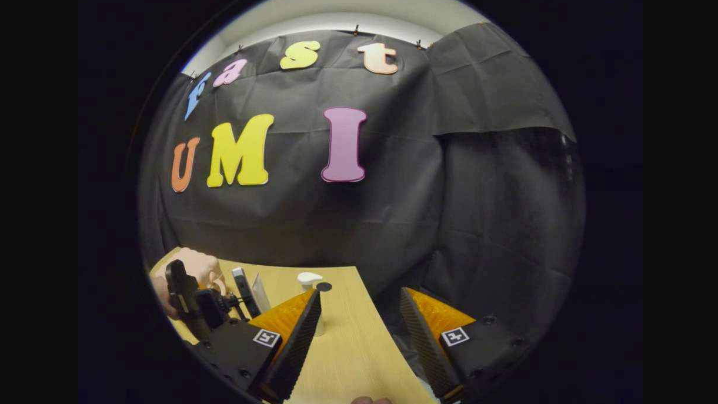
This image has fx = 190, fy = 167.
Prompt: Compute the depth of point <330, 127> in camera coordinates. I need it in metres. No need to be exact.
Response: 0.71m

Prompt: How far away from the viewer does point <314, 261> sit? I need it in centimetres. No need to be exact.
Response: 77cm

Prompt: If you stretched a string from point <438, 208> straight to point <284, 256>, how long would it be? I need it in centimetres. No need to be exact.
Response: 74cm

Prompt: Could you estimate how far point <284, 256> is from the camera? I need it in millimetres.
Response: 749mm

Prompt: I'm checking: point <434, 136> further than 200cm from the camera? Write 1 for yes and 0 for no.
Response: 0

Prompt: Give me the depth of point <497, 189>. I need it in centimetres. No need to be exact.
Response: 57cm

